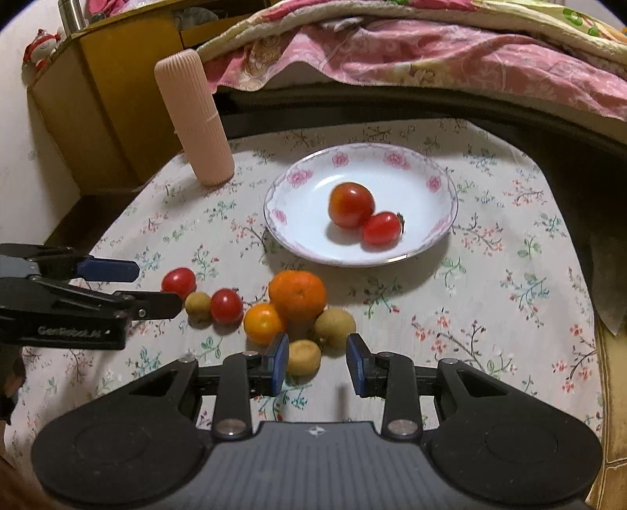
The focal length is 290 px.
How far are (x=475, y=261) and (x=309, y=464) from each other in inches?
9.48

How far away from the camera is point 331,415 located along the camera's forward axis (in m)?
0.182

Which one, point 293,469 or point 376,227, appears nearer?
point 293,469

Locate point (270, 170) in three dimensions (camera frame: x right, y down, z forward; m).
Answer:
(-0.063, -0.136, 0.381)

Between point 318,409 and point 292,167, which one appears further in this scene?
point 292,167

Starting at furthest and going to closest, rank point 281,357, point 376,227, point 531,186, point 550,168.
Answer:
point 550,168, point 531,186, point 376,227, point 281,357

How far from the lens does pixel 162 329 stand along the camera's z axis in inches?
9.64

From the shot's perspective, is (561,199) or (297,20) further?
(561,199)

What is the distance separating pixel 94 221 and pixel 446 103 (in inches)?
47.45

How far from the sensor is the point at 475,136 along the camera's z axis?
31.2 cm

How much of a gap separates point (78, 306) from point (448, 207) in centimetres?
28.2

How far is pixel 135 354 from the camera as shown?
9.08 inches

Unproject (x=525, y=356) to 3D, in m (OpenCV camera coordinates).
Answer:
(0.156, 0.064, 0.172)

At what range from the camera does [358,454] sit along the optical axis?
0.162 ft

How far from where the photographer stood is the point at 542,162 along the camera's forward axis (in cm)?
30.9

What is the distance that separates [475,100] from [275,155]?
0.299m

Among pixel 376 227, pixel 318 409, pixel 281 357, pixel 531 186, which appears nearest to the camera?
pixel 281 357

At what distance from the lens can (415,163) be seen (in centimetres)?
29.3

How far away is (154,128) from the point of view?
0.685 m

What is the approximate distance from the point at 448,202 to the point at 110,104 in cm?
79.8

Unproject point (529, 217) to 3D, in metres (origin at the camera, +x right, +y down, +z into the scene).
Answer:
(0.229, -0.058, 0.252)

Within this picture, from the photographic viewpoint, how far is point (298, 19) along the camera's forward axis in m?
0.292

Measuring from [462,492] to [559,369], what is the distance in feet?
0.666
